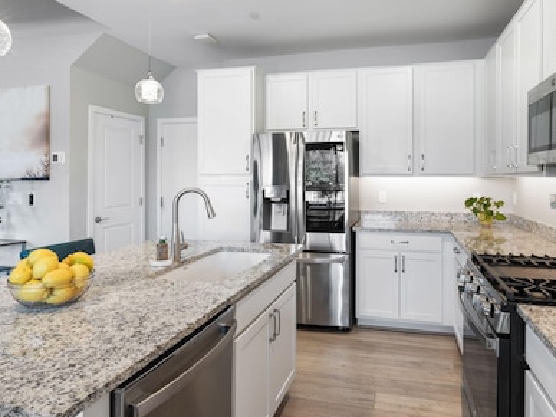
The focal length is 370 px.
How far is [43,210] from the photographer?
419cm

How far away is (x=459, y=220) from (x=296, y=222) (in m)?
1.62

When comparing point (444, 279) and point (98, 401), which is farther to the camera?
point (444, 279)

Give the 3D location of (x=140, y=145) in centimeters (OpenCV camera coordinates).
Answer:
(-175, -83, 493)

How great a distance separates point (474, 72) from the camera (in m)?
3.15

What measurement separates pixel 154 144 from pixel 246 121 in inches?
77.0

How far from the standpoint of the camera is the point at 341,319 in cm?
336

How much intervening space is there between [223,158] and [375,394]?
93.8 inches

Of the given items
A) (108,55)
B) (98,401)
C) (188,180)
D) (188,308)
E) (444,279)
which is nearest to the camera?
(98,401)

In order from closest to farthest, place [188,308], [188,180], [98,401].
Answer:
[98,401] → [188,308] → [188,180]

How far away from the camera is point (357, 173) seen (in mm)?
3576

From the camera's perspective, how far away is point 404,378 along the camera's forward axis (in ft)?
8.49

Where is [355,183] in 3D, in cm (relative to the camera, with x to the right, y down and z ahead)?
(77, -26, 356)

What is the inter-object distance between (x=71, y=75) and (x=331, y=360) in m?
3.71

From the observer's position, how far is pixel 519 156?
217 centimetres

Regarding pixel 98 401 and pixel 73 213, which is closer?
pixel 98 401

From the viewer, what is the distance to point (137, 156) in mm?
4900

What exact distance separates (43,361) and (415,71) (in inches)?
135

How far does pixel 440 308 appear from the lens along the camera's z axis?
315cm

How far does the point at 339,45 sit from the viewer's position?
3775 millimetres

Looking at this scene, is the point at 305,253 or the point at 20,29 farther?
the point at 20,29

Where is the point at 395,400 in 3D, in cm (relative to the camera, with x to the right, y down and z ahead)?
(74, 118, 235)

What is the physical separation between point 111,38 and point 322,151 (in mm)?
2558
